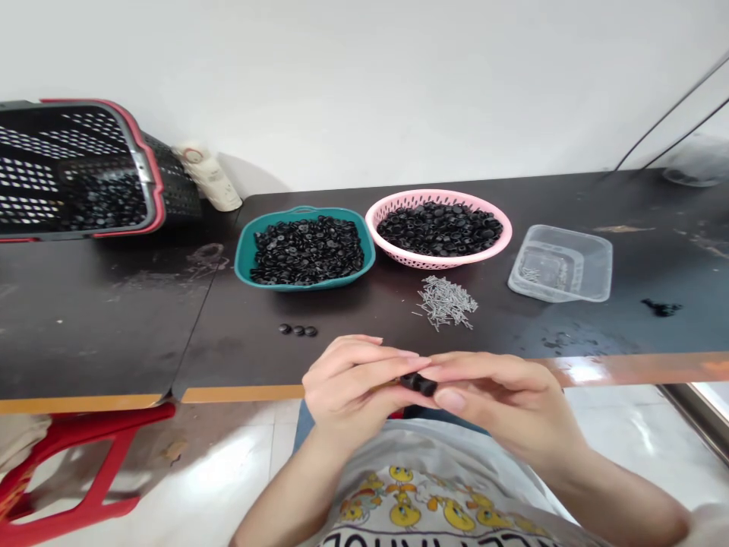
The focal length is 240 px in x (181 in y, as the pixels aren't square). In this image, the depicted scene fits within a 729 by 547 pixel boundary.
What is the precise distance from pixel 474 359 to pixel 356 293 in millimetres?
276

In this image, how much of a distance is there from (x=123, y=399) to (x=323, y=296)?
329 mm

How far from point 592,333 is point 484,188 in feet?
1.62

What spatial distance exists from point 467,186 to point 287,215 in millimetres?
493

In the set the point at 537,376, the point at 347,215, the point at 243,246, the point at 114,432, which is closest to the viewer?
the point at 537,376

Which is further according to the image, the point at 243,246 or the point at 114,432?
the point at 114,432

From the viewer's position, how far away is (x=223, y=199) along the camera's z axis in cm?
52.2

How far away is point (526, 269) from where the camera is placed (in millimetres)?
454

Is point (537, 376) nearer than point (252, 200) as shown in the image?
Yes

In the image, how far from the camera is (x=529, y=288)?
1.347 ft

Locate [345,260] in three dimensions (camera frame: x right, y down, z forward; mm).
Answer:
(-35, -31, 418)

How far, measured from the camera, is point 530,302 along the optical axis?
16.22 inches

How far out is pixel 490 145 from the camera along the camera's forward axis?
2.128 ft

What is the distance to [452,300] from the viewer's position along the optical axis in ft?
1.31

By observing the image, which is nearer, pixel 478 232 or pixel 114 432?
pixel 478 232

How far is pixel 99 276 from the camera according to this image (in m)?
0.43

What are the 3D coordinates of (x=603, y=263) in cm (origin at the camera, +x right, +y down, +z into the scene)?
(35.8, -2.1, 40.0)

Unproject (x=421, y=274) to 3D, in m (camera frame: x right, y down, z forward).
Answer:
(0.099, 0.002, 0.444)

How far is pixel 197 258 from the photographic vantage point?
18.11 inches

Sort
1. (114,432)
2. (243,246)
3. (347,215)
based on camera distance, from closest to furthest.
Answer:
(243,246) → (347,215) → (114,432)

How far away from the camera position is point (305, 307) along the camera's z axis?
15.76 inches

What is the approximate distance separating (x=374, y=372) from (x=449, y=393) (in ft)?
0.14

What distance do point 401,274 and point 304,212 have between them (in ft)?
0.77
